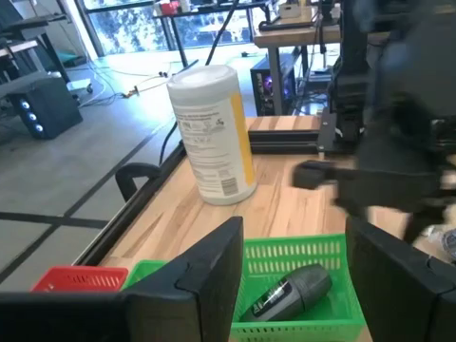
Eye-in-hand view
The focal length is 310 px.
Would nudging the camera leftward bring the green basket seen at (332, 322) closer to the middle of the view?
no

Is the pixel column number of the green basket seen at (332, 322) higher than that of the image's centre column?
yes

